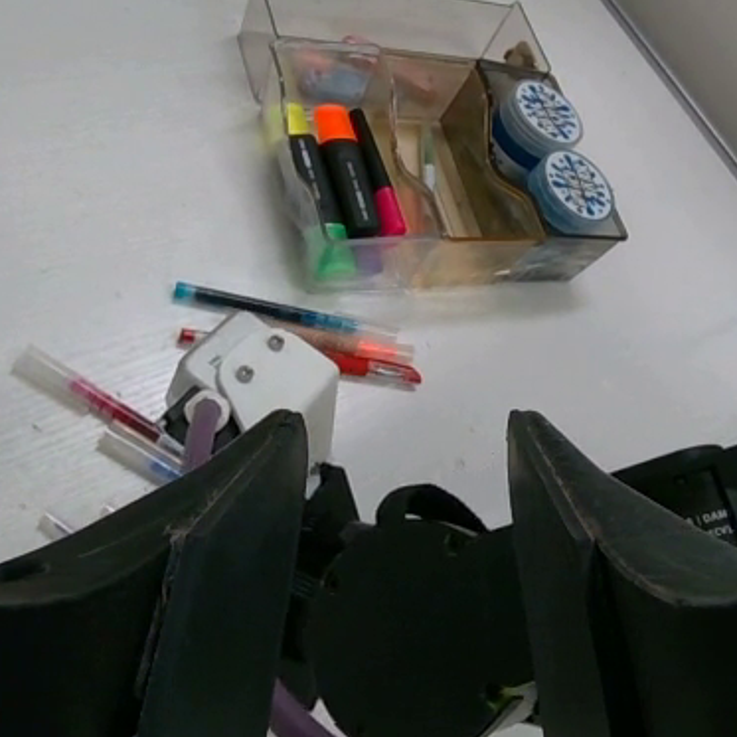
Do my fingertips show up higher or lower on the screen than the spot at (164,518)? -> higher
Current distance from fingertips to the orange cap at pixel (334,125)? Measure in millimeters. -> 416 mm
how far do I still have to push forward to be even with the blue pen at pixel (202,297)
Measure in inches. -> 8.8 in
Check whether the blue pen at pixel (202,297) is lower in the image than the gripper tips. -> no
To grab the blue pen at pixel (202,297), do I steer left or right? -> left
